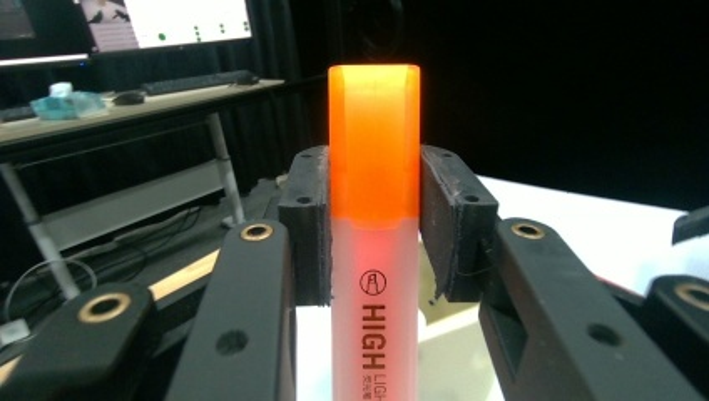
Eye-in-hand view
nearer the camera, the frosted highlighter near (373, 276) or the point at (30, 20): frosted highlighter near (373, 276)
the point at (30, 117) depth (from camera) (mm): 1026
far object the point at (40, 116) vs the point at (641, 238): point at (40, 116)
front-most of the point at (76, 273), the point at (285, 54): point at (76, 273)
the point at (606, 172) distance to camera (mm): 877
